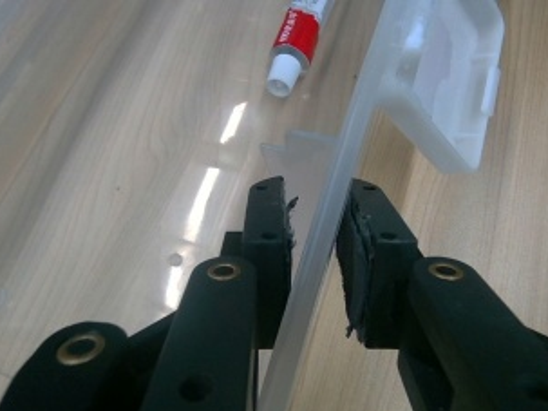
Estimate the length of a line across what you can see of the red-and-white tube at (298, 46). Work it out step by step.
Actual size ≈ 2.0 cm
Edges: (275, 38), (313, 51)
Size in the image = √((313 - 275)² + (51 - 38)²) = 40 px
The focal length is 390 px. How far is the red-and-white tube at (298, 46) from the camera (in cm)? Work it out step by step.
Depth = focal length × actual size / size in the image = 390 × 2.0 / 40 = 19.5 cm
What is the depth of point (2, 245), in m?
0.196
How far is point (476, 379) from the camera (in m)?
0.051
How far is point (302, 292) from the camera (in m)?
0.079
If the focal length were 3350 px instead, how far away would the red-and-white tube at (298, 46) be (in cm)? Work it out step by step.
Depth = focal length × actual size / size in the image = 3350 × 2.0 / 40 = 167.5 cm
